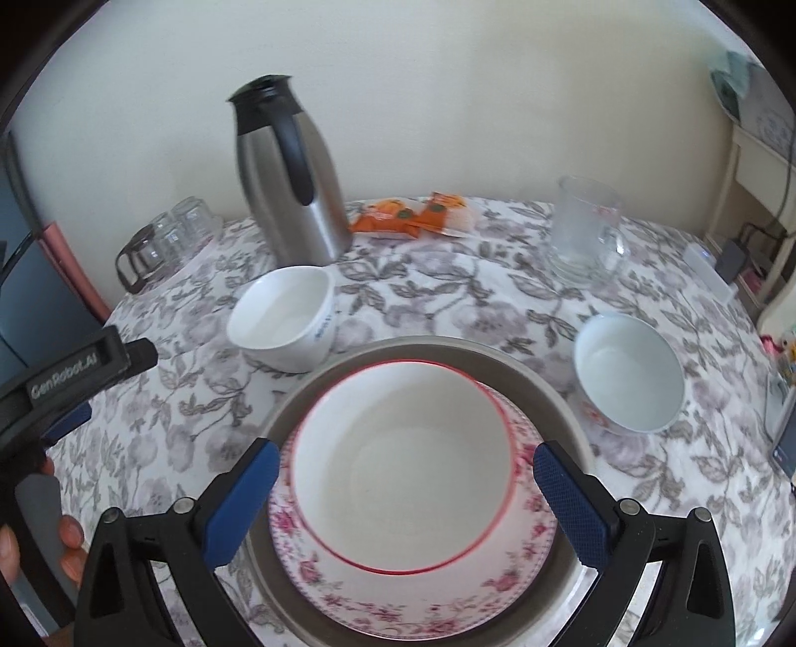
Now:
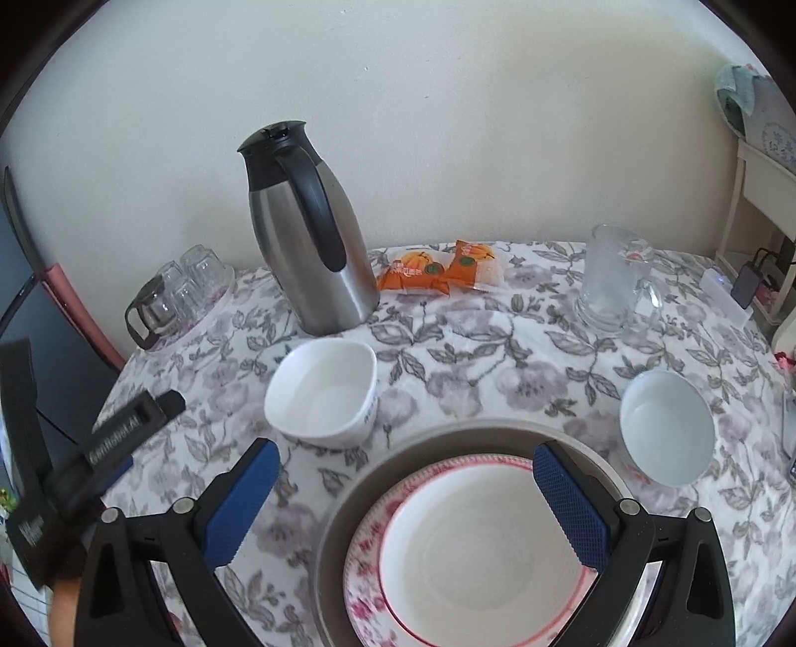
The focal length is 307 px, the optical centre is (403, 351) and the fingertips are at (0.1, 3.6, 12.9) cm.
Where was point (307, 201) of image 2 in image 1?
[284, 143]
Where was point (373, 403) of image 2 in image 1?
[327, 325]
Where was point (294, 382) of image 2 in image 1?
[259, 309]
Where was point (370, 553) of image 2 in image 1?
[288, 452]
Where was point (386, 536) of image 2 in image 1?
[302, 431]
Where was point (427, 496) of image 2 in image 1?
[356, 396]
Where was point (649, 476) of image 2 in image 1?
[607, 417]
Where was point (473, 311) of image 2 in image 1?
[438, 252]
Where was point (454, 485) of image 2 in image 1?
[388, 389]
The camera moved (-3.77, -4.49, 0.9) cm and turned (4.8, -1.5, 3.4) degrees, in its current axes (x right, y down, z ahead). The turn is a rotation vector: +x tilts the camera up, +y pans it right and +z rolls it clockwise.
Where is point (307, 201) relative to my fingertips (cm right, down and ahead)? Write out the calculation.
Same point in image 1: (284, 143)
Lens distortion: too large to triangulate
Estimated depth: about 23.8 cm
Right of the camera: about -8.5 cm
Down from the camera: about -13.2 cm
Offset = (right, down, depth) - fingertips = (-8.5, -13.2, 23.8) - (0.1, 3.6, 12.9) = (-8.6, -16.8, 10.9) cm
If I closed now, would that point be between the fingertips? no
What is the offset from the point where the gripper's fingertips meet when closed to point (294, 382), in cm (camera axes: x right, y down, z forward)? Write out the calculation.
Same point in image 1: (259, 309)
Lens distortion: too large to triangulate
Estimated depth: about 31.5 cm
Right of the camera: about -11.8 cm
Down from the camera: about 3.4 cm
Offset = (right, down, depth) - fingertips = (-11.8, 3.4, 31.5) - (0.1, 3.6, 12.9) = (-11.9, -0.2, 18.6) cm
If I closed now, would that point be between the fingertips? no
